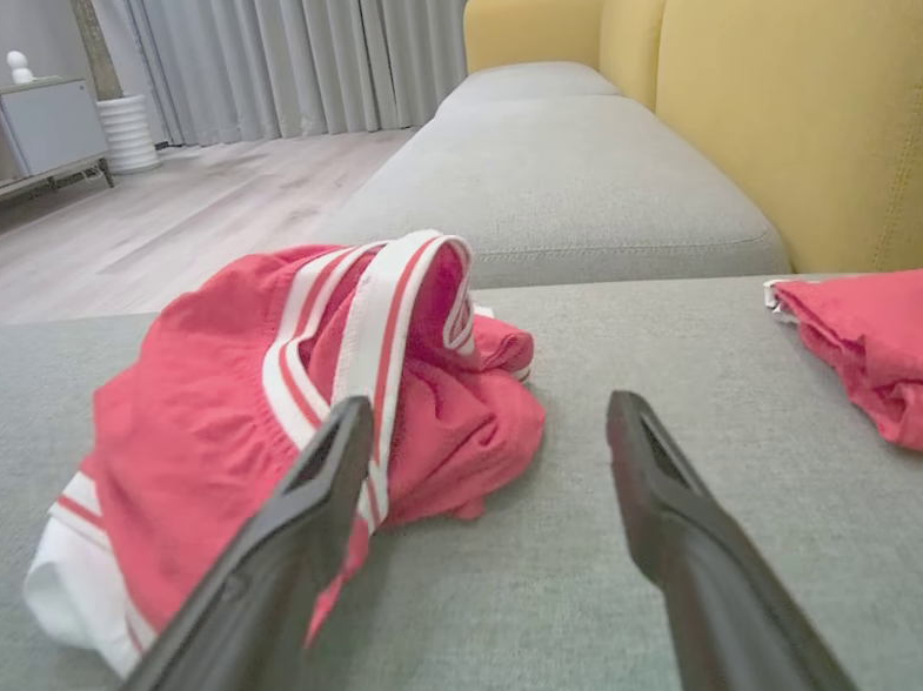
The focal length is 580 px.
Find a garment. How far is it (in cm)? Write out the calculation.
Location: (242, 368)
Endpoints: (33, 613), (472, 307)
Apparent size = sqrt((472 - 33)**2 + (613 - 307)**2) = 535 px
True size ~ 18.1 cm
Distance from the camera = focal length * true size / apparent size = 580 * 18.1 / 535 = 19.6 cm
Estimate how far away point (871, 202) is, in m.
0.531
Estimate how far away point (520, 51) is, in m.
2.660
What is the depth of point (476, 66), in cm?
278.8
